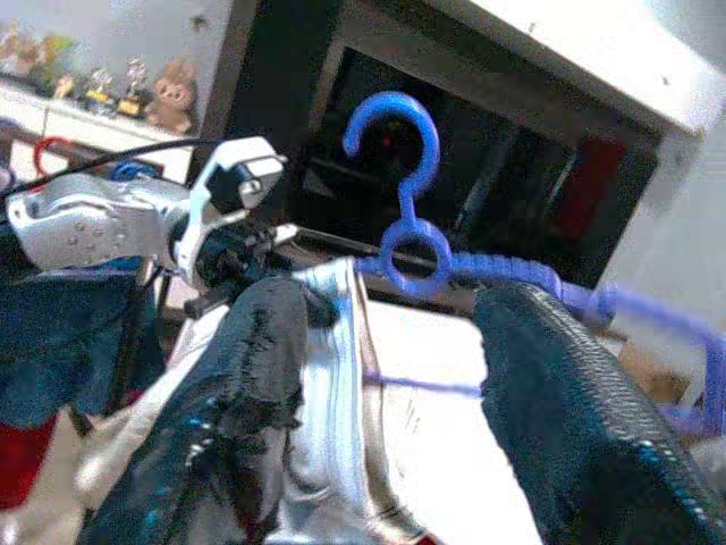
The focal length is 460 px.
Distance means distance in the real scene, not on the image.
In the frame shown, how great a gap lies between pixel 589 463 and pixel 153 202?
0.350 m

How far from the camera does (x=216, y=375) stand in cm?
6.5

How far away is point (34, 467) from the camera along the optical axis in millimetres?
888

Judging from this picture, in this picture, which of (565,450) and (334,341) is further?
(334,341)

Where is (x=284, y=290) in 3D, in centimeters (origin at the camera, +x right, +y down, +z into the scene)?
(-1.5, 0.5, 9.0)

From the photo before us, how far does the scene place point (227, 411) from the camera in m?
0.062

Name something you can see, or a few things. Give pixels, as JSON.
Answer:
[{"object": "blue plastic hanger", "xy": [407, 209]}]

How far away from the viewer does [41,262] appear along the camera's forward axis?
0.328 meters

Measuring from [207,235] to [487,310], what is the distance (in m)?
0.272

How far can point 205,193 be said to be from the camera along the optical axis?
0.310 metres

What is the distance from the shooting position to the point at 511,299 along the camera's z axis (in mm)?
87

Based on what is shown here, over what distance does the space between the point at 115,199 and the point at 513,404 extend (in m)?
0.340

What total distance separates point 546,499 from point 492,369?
26 mm

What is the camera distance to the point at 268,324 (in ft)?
0.250

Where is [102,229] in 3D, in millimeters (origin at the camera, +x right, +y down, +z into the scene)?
(-188, -26, 328)

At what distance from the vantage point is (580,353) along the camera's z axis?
6.9cm

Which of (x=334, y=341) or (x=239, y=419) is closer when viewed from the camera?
(x=239, y=419)

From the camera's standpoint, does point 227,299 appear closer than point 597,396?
No
